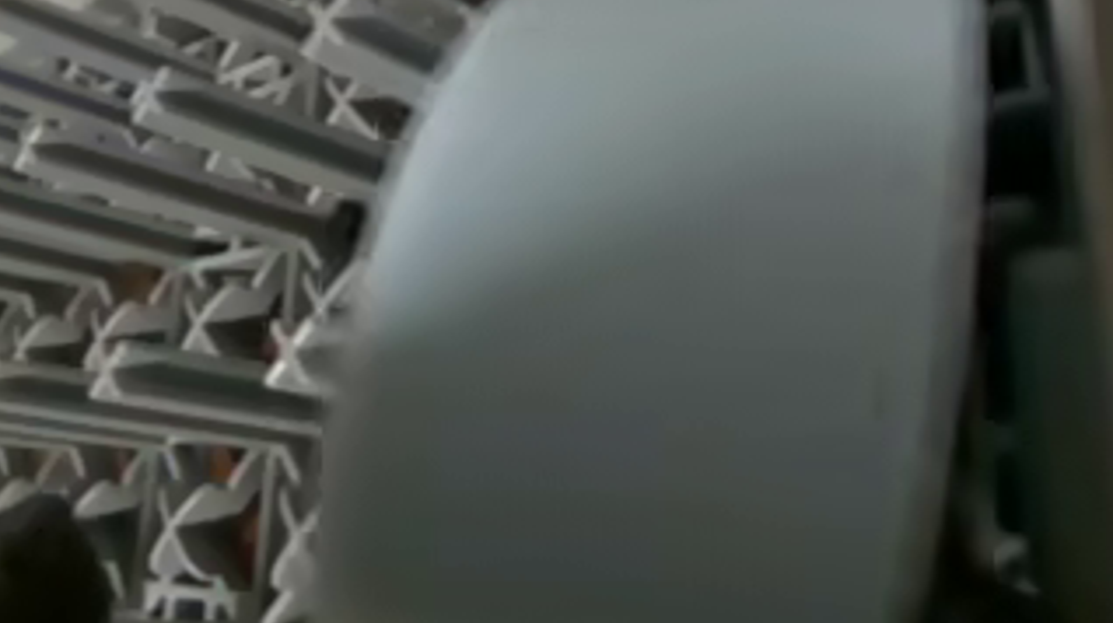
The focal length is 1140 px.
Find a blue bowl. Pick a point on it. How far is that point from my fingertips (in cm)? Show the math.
Where the fingertips would meet: at (431, 560), depth ≈ 9.5 cm
Blue bowl: at (677, 397), depth ≈ 7.7 cm
Ahead = object depth - fingertip depth = 7.7 - 9.5 = -1.8 cm
Right of the fingertips ≈ 1.7 cm
Down from the fingertips ≈ -1.8 cm
Distance = √(ahead² + right² + down²) = √((-1.8)² + 1.7² + (-1.8)²) = 3.1 cm
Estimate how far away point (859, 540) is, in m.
0.069
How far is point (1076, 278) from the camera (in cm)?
8.2
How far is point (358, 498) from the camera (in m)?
0.088
